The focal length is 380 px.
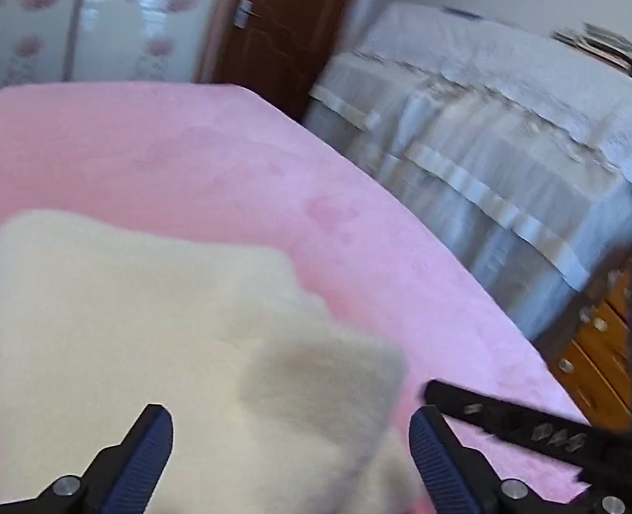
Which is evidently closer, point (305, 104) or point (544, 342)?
point (544, 342)

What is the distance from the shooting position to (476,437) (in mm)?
312

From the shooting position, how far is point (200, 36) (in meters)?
1.72

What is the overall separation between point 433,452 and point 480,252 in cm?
112.4

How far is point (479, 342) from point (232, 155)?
1.807ft

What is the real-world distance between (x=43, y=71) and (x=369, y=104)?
5.292 ft

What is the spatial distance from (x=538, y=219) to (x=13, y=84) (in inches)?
91.18

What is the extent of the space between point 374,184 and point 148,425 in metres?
0.75

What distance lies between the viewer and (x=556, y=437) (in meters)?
0.11

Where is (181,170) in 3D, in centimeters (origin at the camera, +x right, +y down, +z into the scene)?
(-22.3, -15.1, 59.8)

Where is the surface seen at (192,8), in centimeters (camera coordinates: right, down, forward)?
(-59.9, -133.7, 160.0)

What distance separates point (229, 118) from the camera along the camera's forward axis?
0.97m

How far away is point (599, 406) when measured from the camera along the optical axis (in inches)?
31.43

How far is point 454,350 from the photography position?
0.41m

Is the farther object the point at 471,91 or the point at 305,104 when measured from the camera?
the point at 305,104

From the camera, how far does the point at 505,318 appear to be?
0.53 m

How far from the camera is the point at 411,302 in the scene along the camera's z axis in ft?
1.53

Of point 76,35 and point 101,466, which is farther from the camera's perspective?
point 76,35

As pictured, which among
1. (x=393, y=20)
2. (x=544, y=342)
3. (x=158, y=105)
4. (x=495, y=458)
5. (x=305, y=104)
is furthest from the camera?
(x=305, y=104)

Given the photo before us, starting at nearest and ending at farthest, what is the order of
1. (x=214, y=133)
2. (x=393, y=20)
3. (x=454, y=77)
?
(x=214, y=133)
(x=454, y=77)
(x=393, y=20)

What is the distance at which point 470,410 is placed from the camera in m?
0.17

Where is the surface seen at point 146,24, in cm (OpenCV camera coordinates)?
(-82.4, -123.9, 153.8)

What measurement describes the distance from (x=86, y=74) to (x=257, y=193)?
1.67 metres
